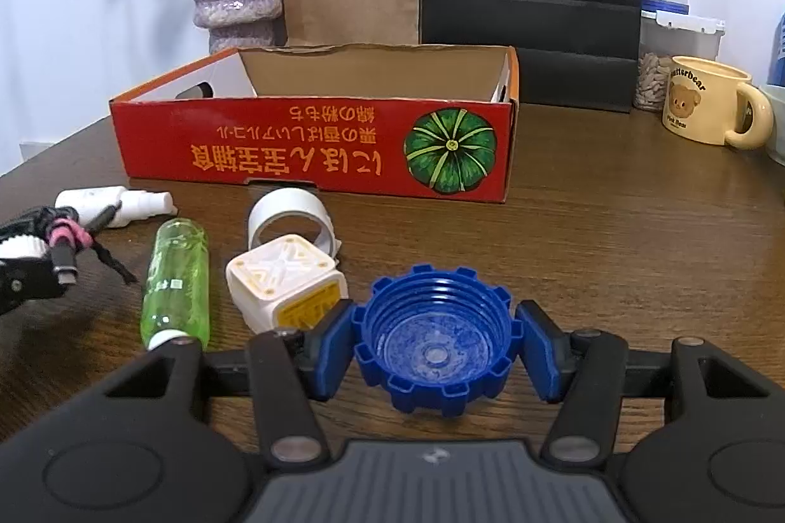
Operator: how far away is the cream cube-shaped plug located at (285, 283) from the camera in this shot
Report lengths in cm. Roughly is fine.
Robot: 19 cm
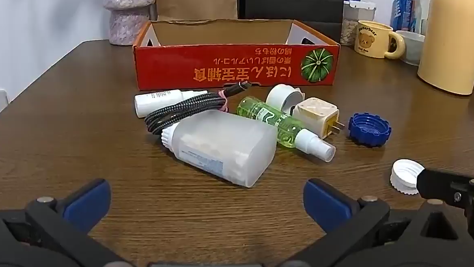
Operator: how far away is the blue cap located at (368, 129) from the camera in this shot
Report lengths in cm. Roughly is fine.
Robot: 32 cm
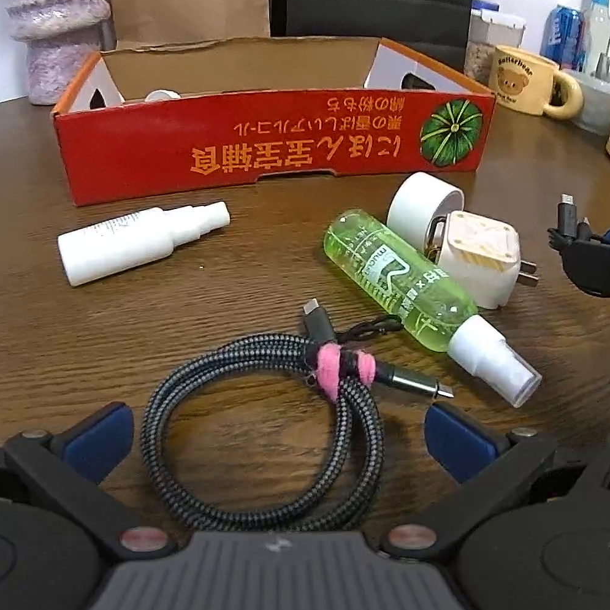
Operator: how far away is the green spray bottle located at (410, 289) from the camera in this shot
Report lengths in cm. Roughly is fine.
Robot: 20 cm
